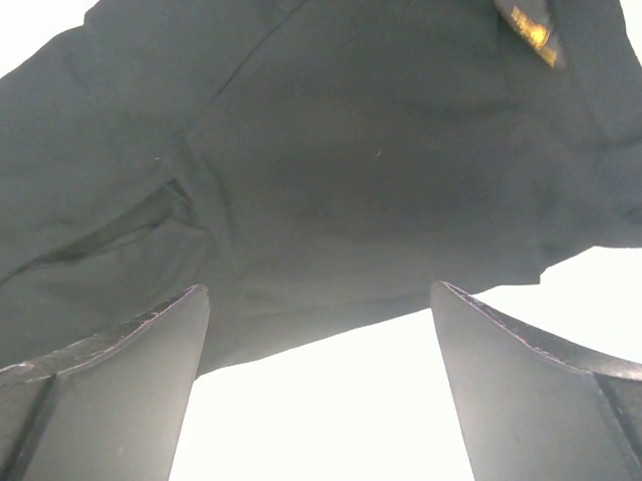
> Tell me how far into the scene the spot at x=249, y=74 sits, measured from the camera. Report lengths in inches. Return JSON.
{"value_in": 8.9}
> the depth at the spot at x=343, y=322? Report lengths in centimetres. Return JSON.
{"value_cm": 25.1}
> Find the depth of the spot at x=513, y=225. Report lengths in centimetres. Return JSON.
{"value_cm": 22.2}
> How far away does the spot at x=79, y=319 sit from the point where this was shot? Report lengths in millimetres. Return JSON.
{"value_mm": 279}
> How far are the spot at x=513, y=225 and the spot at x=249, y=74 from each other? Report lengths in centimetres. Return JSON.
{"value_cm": 17.5}
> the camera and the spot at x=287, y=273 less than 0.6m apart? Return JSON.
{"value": true}
